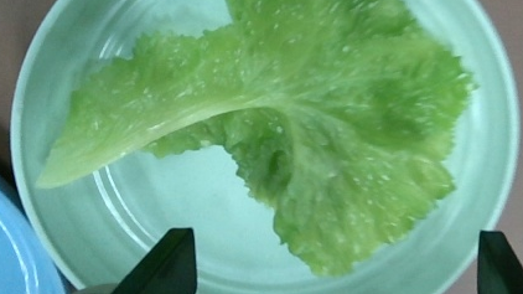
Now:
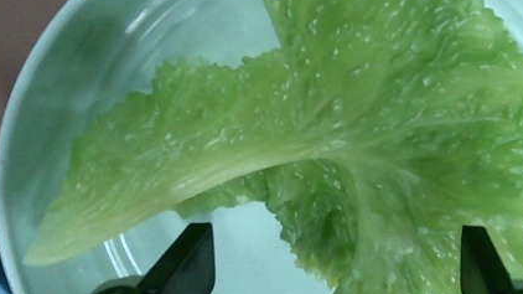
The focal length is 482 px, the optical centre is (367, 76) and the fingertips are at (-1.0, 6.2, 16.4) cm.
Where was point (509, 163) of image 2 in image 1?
[415, 114]
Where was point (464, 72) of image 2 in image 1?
[375, 42]
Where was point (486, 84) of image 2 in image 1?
[392, 51]
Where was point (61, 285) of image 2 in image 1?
[61, 207]
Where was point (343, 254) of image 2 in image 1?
[285, 185]
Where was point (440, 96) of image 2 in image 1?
[356, 59]
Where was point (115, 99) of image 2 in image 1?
[104, 63]
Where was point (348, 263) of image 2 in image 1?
[286, 187]
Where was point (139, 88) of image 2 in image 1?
[122, 55]
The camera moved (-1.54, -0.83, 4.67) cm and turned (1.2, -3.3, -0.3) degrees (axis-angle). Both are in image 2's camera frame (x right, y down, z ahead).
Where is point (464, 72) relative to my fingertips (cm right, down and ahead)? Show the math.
Match in image 1: (375, 42)
Lens distortion: small
With the camera's turn undone = (375, 42) rotated by (-1.2, 3.3, 0.3) degrees = (403, 52)
Disparity in x = 403 − 464 = -61 px
Pixels from centre = 403 − 367 = 36 px
Depth = (focal length × move right − pixels from centre × move ahead) / disparity = (482 × (-1.54) − 36 × 4.67) / (-61) = (-742.28 − 168.12) / (-61) = -910.4 / (-61) = 14.9 cm
Right of the camera = (x − centre x) × depth / focal length = (464 − 367) × 14.9 / 482 = 3.0 cm
Down from the camera = (y − centre y) × depth / focal length = (72 − 76) × 14.9 / 482 = -0.1 cm
Offset = (right, down, depth) − fingertips = (3.0, -0.1, 14.9) − (-1.0, 6.2, 16.4) = (4.0, -6.3, -1.5) cm
Between the fingers? no
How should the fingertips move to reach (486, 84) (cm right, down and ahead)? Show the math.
Match in image 1: (392, 51)
Lens distortion: small
With the camera's turn undone = (392, 51) rotated by (-1.2, 3.3, 0.3) degrees = (420, 61)
Disparity in x = 420 − 486 = -66 px
Pixels from centre = 420 − 367 = 53 px
Depth = (focal length × move right − pixels from centre × move ahead) / disparity = (482 × (-1.54) − 53 × 4.67) / (-66) = (-742.28 − 247.51) / (-66) = -989.79 / (-66) = 15.0 cm
Right of the camera = (x − centre x) × depth / focal length = (486 − 367) × 15.0 / 482 = 3.7 cm
Down from the camera = (y − centre y) × depth / focal length = (84 − 76) × 15.0 / 482 = 0.2 cm
Offset = (right, down, depth) − fingertips = (3.7, 0.2, 15.0) − (-1.0, 6.2, 16.4) = (4.7, -6.0, -1.4) cm
Between the fingers? no
